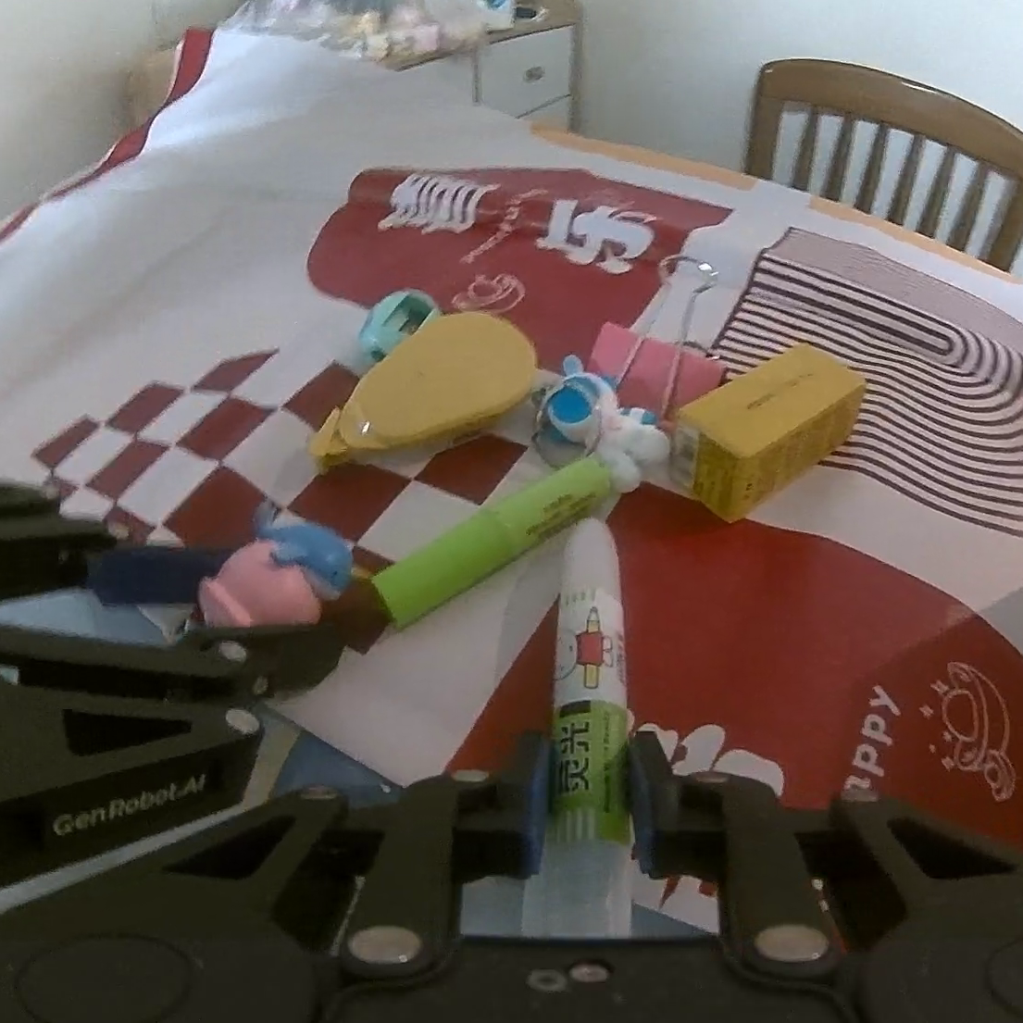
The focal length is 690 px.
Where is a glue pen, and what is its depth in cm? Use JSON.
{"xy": [582, 887], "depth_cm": 12.0}
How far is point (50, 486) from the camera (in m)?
0.23
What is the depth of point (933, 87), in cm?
71.2
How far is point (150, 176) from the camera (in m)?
0.44
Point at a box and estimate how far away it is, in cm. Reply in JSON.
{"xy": [778, 419], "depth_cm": 21.3}
